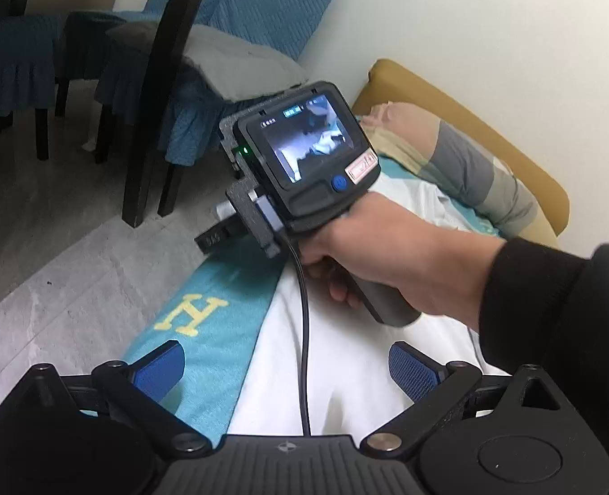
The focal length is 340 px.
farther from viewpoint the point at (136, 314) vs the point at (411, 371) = The point at (136, 314)
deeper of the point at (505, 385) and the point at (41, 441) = The point at (505, 385)
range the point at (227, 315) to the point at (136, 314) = 19 inches
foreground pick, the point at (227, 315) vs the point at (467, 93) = The point at (227, 315)
